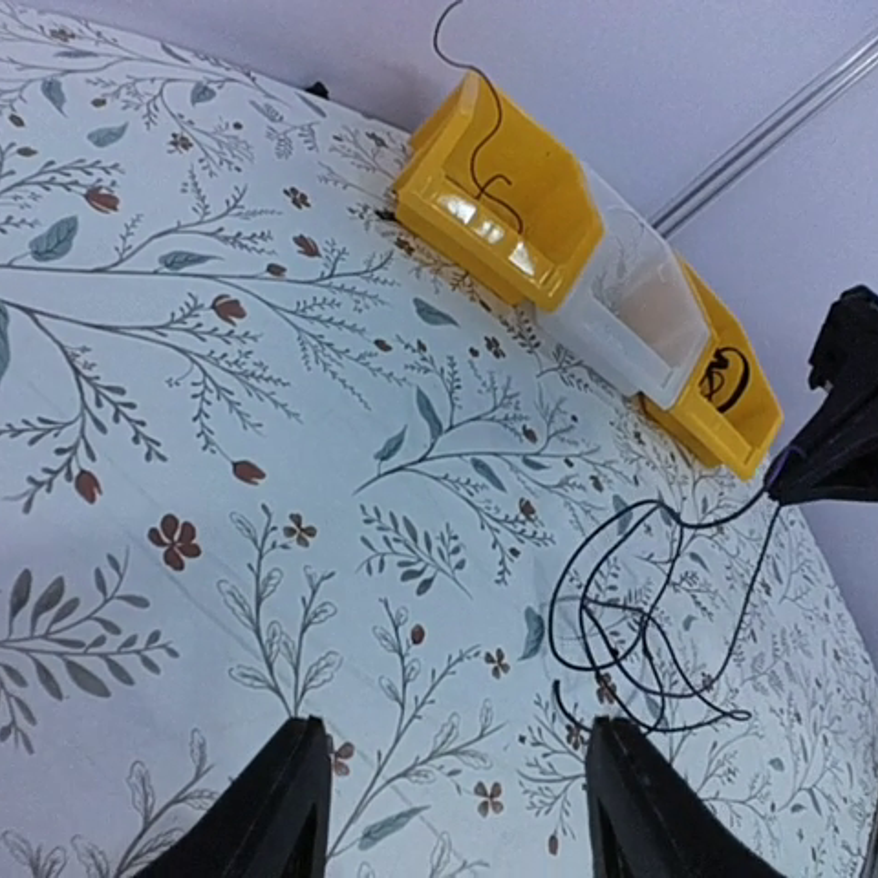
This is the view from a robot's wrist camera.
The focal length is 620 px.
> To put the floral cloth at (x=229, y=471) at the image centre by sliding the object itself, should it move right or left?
right
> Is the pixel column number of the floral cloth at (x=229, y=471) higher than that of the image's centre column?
no
